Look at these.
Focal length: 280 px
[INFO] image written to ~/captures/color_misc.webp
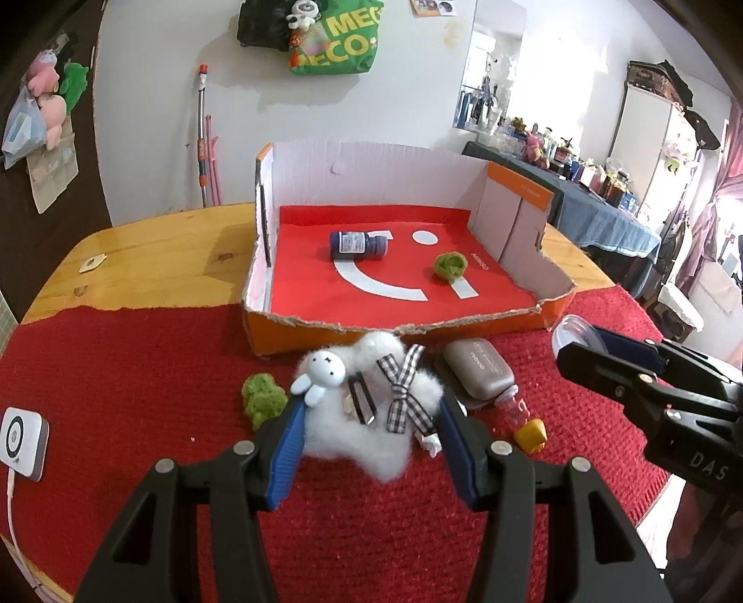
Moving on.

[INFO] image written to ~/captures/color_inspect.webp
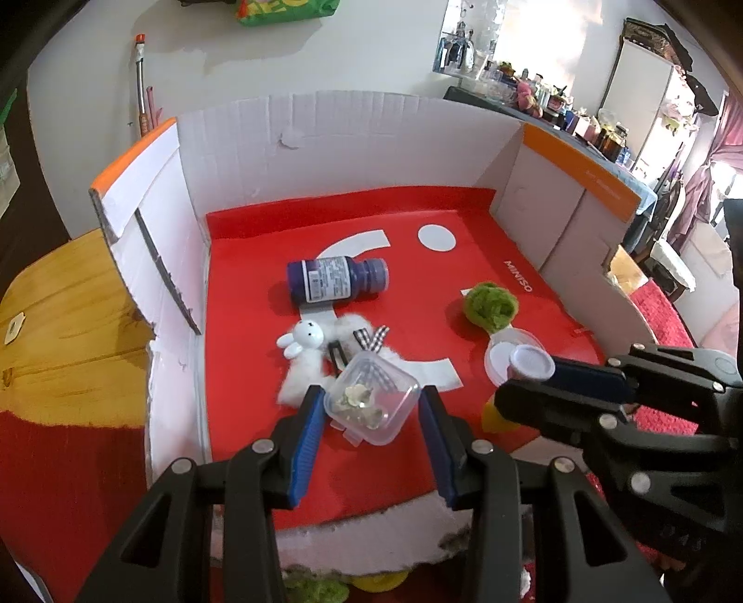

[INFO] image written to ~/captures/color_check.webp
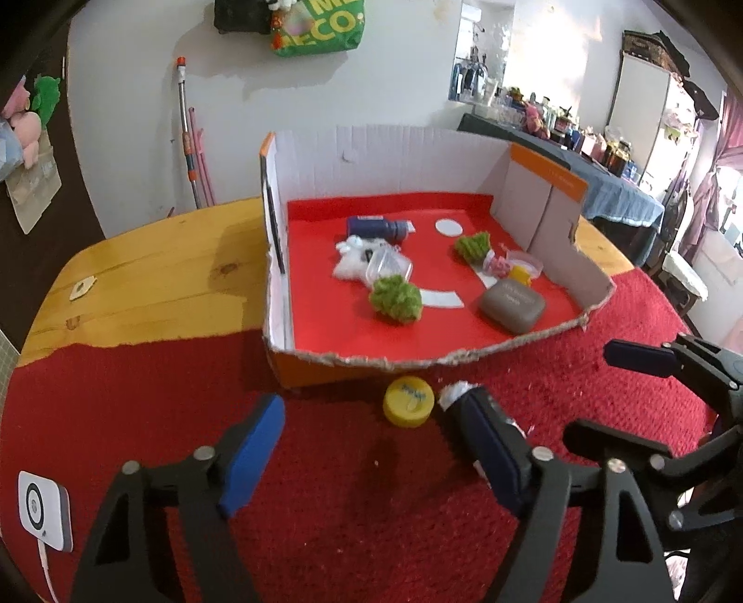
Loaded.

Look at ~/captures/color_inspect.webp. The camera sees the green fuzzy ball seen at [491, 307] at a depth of 6.1in.
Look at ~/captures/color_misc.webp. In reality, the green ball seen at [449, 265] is 1.2in wide.
